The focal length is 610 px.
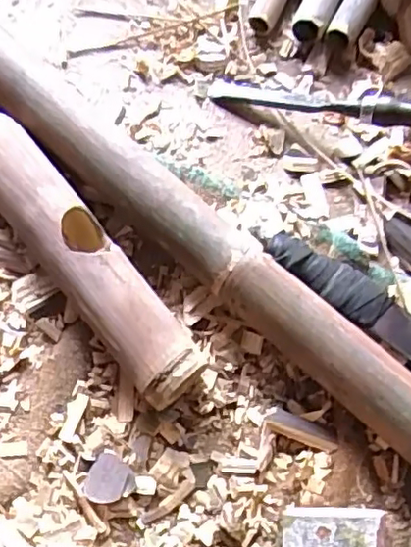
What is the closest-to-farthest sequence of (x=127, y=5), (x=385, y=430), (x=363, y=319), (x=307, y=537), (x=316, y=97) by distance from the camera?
(x=307, y=537) < (x=385, y=430) < (x=363, y=319) < (x=316, y=97) < (x=127, y=5)

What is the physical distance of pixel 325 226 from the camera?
0.53 metres

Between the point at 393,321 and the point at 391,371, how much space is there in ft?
0.21

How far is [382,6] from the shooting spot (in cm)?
59.8

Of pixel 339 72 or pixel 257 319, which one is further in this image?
pixel 339 72

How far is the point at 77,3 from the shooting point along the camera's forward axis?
61.5 centimetres

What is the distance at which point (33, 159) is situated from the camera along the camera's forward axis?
487mm

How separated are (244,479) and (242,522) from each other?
0.103ft

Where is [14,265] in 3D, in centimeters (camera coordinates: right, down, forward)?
(-16.0, -0.6, 51.3)

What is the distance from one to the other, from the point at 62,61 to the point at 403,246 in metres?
0.35

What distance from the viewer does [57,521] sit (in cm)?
43.6

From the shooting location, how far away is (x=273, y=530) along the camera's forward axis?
431mm

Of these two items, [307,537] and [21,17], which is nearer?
[307,537]

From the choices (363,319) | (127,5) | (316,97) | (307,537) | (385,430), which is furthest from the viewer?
(127,5)

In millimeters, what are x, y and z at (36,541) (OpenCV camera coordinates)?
(-123, 195, 425)

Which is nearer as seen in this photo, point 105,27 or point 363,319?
point 363,319

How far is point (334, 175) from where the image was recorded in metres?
0.55

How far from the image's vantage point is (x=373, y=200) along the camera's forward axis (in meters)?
0.54

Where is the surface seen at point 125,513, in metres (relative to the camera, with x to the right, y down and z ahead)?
(-0.060, 0.179, 0.440)

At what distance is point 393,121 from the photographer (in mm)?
522

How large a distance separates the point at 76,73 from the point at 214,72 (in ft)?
0.42

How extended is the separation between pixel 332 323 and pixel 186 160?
21.0 centimetres

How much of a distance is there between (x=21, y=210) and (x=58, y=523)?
24.1 cm
